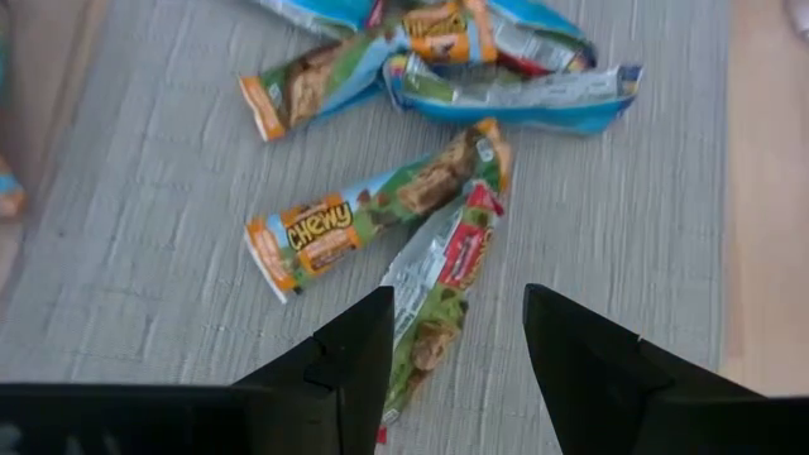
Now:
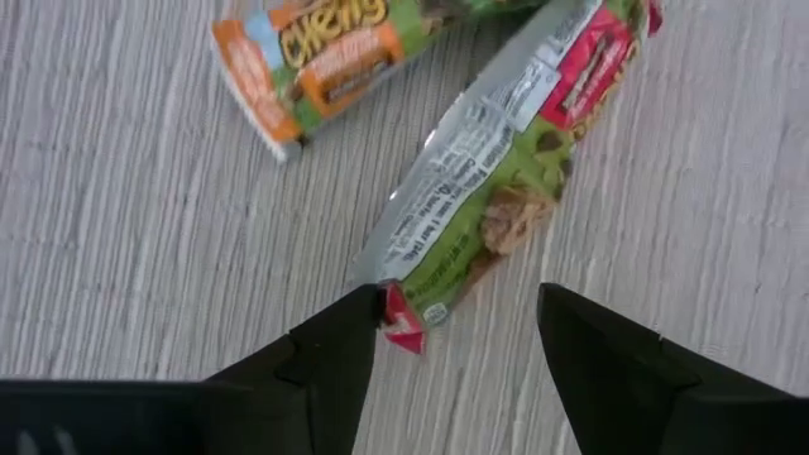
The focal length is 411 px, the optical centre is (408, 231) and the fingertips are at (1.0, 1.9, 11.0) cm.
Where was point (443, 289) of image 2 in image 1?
[394, 400]
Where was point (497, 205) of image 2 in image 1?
[421, 338]
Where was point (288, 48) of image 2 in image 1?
[292, 238]
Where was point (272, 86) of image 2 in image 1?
[280, 258]
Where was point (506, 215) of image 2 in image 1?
[428, 344]
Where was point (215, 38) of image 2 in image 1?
[247, 229]
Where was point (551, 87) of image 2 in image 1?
[442, 264]
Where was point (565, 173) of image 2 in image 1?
[463, 310]
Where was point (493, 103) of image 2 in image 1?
[412, 271]
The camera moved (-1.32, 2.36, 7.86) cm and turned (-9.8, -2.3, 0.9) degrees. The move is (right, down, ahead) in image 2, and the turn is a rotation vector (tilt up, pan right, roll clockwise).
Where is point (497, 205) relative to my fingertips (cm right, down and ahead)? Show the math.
In image 1: (421, 338)
Lens distortion: small
With the camera's turn undone = (421, 338) rotated by (9.8, 2.3, -0.9) degrees = (438, 265)
Disparity in y = 265 - 205 = 60 px
Pixels from centre = 265 - 231 = 34 px
Depth = (focal length * move down - pixels from centre * move ahead) / disparity = (411 * 2.36 - 34 * 7.86) / 60 = (969.96 - 267.24) / 60 = 702.72 / 60 = 11.7 cm
Right of the camera = (x - centre x) * depth / focal length = (497 - 408) * 11.7 / 411 = 2.5 cm
Down from the camera = (y - centre y) * depth / focal length = (205 - 231) * 11.7 / 411 = -0.7 cm
Offset = (right, down, depth) - fingertips = (2.5, -0.7, 11.7) - (1.0, 1.9, 11.0) = (1.5, -2.6, 0.7) cm
Between the fingers? no
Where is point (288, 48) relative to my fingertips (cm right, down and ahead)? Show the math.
In image 1: (292, 238)
Lens distortion: small
With the camera's turn undone = (292, 238) rotated by (9.8, 2.3, -0.9) degrees = (308, 169)
Disparity in y = 169 - 48 = 121 px
Pixels from centre = 169 - 231 = -62 px
Depth = (focal length * move down - pixels from centre * move ahead) / disparity = (411 * 2.36 - (-62) * 7.86) / 121 = (969.96 - (-487.32)) / 121 = 1457.28 / 121 = 12.0 cm
Right of the camera = (x - centre x) * depth / focal length = (288 - 408) * 12.0 / 411 = -3.5 cm
Down from the camera = (y - centre y) * depth / focal length = (48 - 231) * 12.0 / 411 = -5.3 cm
Offset = (right, down, depth) - fingertips = (-3.5, -5.3, 12.0) - (1.0, 1.9, 11.0) = (-4.5, -7.2, 1.0) cm
Between the fingers? no
